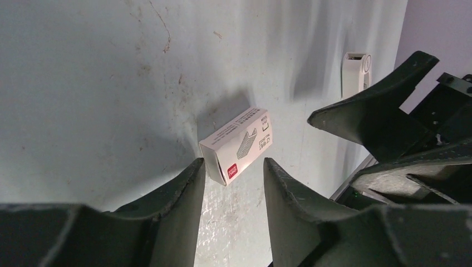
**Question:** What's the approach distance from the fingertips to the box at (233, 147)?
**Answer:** 0.8 cm

